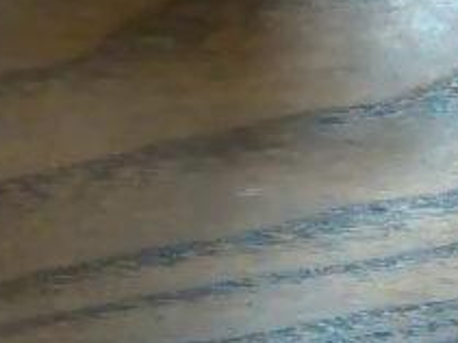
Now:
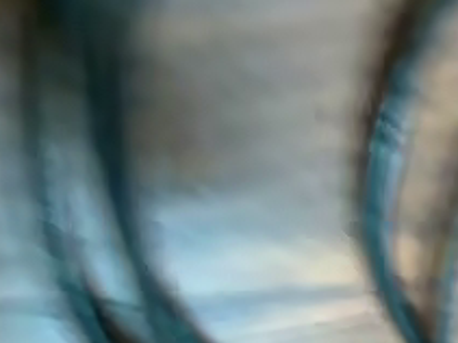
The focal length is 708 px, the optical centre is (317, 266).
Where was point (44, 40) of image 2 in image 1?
out of view
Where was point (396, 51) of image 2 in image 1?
out of view
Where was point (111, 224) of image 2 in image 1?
out of view
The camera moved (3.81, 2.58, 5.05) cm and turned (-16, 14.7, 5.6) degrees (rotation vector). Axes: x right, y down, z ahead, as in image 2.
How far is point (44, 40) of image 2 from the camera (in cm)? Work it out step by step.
In image 1: out of view, so can't triangulate
Estimated depth ≈ 8.6 cm
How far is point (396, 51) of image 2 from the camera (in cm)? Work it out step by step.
In image 1: out of view, so can't triangulate
Estimated depth ≈ 10.3 cm
